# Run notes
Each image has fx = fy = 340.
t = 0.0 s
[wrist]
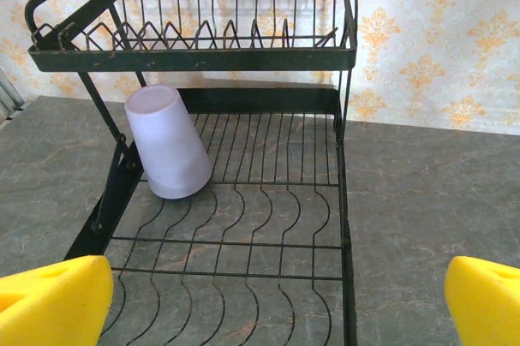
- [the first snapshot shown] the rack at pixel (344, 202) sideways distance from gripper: 0.07 m right
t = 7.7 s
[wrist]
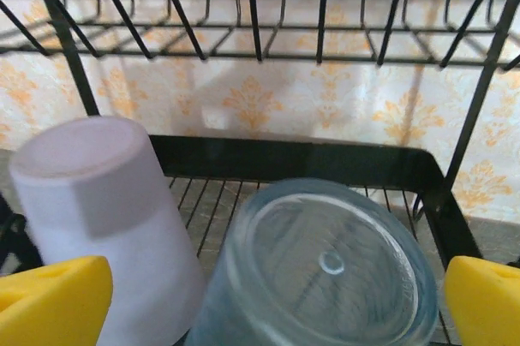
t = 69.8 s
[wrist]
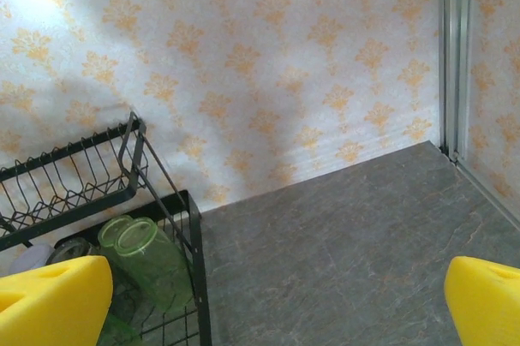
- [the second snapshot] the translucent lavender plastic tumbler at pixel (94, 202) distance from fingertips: 0.10 m
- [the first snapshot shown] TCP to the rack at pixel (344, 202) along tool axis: 0.23 m
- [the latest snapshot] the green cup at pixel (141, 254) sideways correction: 0.18 m left
